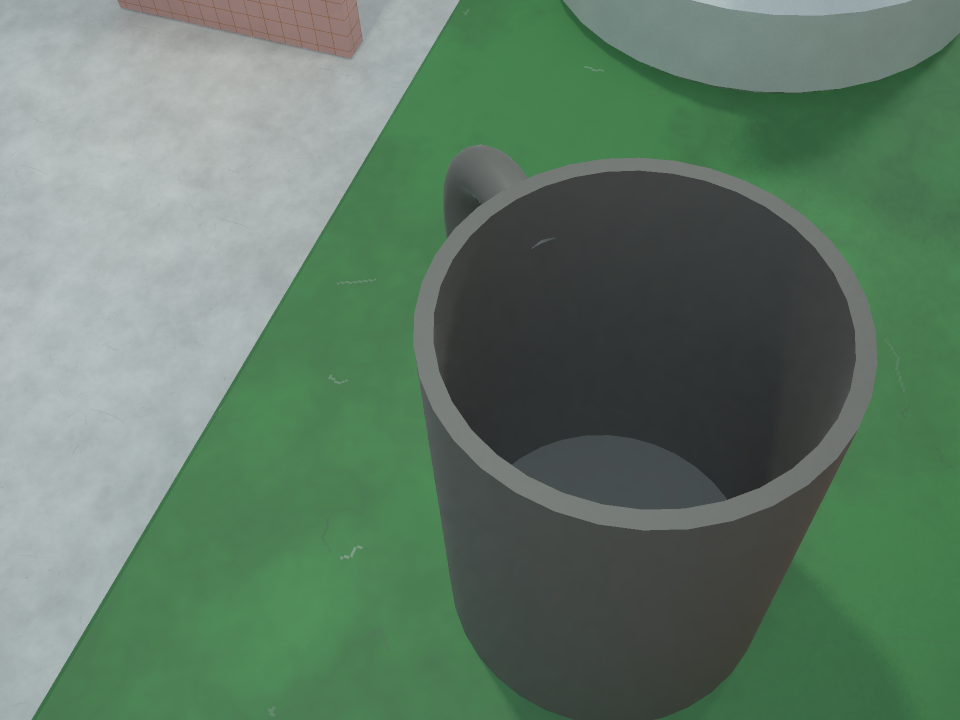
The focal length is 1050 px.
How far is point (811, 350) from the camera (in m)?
0.175
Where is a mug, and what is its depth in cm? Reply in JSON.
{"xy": [635, 402], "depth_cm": 23.2}
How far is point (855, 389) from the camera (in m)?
0.149
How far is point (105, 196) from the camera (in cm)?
150.2
